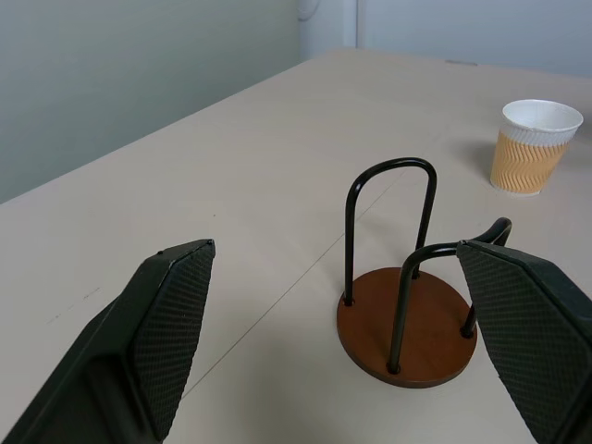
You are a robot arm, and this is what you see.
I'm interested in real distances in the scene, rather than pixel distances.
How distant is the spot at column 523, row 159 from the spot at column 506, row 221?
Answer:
0.220 m.
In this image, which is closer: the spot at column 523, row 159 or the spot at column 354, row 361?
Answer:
The spot at column 354, row 361.
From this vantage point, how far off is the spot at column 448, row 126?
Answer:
0.519 m.
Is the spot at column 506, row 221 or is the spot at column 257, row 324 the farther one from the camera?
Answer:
The spot at column 257, row 324.
